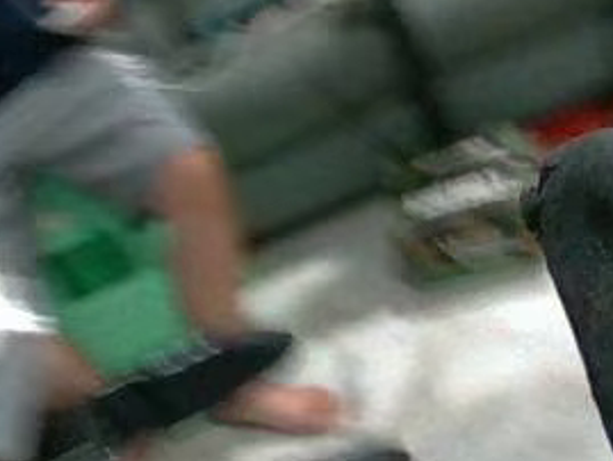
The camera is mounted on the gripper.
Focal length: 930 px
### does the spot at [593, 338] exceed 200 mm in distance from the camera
No.

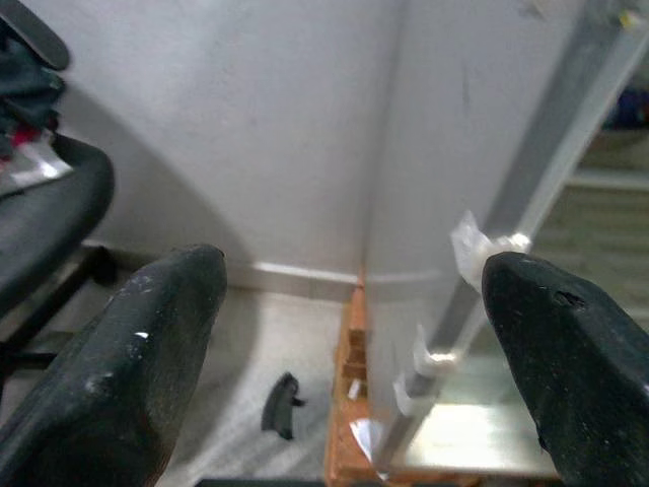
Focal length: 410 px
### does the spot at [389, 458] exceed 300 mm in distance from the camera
Yes.

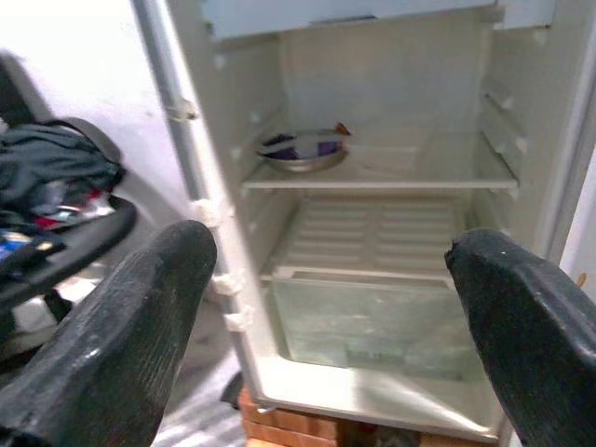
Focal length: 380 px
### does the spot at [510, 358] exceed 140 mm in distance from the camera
No.

